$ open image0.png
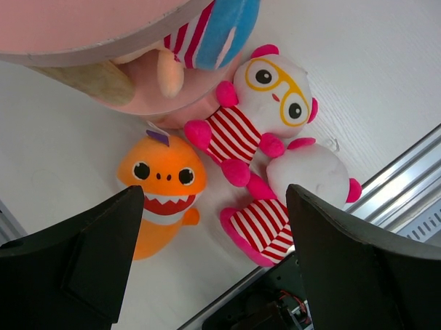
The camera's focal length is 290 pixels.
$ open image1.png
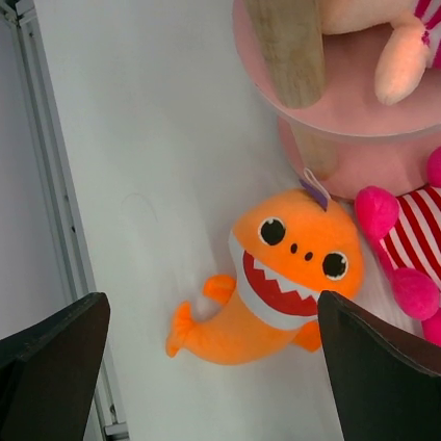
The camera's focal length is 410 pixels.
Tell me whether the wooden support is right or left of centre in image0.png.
Left

